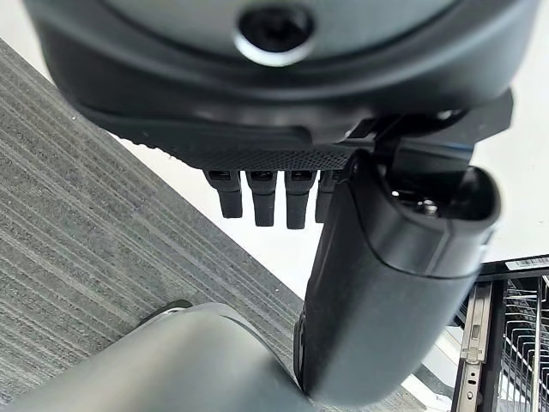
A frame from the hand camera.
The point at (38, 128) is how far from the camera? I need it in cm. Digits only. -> 49
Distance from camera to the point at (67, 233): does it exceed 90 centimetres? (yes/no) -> no
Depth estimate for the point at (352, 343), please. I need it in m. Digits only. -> 0.07
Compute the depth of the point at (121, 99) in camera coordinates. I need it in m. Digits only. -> 0.05
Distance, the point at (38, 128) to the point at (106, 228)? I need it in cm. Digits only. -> 23
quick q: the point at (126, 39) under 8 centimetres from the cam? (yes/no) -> yes
